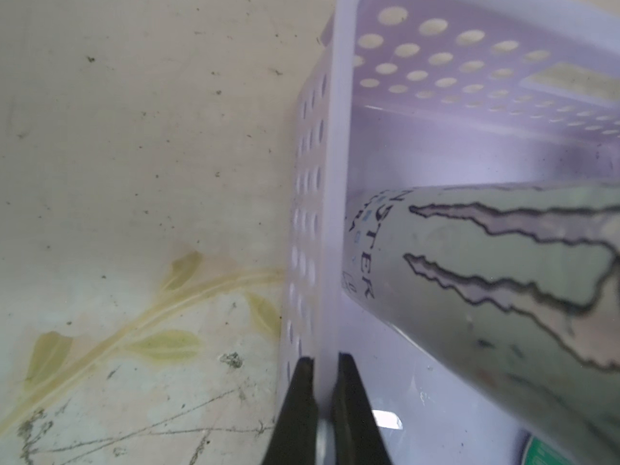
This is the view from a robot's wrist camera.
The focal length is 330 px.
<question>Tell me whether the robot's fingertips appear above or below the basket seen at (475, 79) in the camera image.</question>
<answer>below</answer>
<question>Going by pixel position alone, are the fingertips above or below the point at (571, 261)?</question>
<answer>below</answer>
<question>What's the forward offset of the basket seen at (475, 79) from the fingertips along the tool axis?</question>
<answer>3 inches</answer>
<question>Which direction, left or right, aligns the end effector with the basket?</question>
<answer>right</answer>
